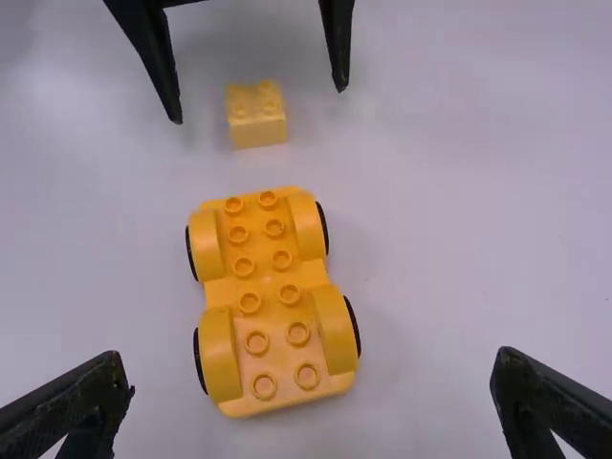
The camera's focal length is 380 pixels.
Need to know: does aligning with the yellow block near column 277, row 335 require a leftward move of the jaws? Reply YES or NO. YES.
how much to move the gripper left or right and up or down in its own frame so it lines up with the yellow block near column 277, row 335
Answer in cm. left by 1.2; down by 2.4
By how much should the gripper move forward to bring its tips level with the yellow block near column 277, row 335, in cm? 4.2
